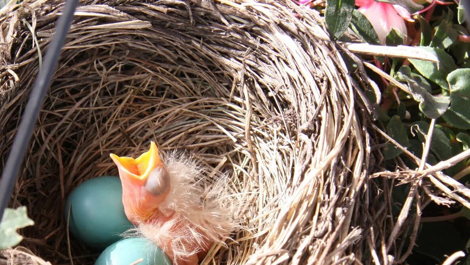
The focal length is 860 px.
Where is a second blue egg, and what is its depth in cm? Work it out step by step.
Pixel: (97, 212)
Endpoints: (96, 250), (100, 177)
Size in pixels = √((100 − 96)² + (250 − 177)²) = 73 px
Actual size ≈ 2.7 cm
Distance from the camera = focal length × actual size ÷ size in pixels = 860 × 2.7 ÷ 73 = 31.8 cm
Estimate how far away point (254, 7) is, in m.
0.292
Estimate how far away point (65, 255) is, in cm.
32.3
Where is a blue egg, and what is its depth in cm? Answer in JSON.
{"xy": [130, 256], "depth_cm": 28.7}
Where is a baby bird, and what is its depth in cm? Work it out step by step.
Pixel: (175, 205)
Endpoints: (112, 153), (210, 247)
Size in pixels = √((210 − 112)² + (247 − 153)²) = 136 px
Actual size ≈ 4.9 cm
Distance from the camera = focal length × actual size ÷ size in pixels = 860 × 4.9 ÷ 136 = 31.0 cm
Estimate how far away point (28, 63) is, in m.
0.301
